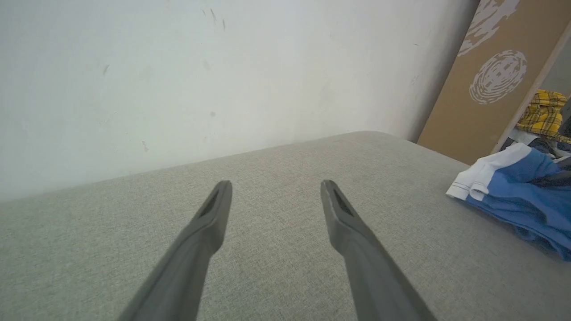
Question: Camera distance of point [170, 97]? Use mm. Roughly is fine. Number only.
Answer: 385

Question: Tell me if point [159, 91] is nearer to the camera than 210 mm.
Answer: no

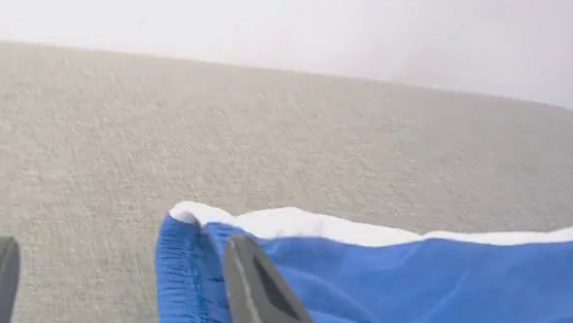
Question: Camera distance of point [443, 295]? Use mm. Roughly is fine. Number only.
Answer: 267

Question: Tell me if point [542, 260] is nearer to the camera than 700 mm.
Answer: yes

